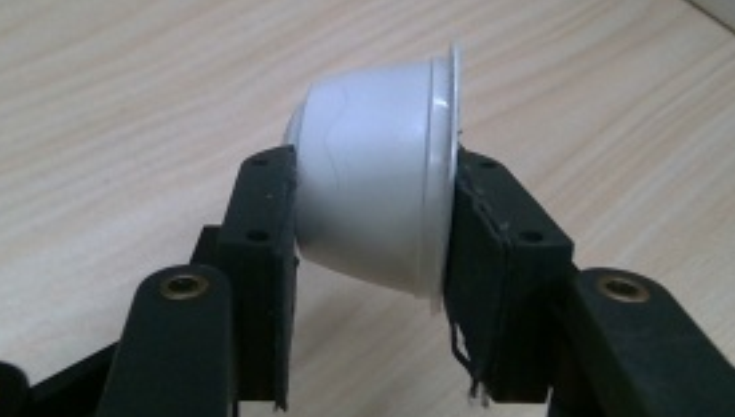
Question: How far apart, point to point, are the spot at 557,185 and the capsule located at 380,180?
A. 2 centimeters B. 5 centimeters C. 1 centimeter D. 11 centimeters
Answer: D

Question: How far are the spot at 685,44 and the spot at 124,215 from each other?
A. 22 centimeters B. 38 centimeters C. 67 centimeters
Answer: A

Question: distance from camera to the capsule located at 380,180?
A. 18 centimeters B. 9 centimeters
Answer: B

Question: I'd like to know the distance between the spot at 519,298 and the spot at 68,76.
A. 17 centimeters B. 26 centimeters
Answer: A

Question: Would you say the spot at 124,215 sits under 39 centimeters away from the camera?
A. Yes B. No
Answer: A

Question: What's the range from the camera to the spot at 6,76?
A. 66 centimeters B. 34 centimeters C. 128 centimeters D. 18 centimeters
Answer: D

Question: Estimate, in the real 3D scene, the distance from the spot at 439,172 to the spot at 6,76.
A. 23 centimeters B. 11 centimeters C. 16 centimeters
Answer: C

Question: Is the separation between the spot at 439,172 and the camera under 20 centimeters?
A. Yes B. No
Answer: A

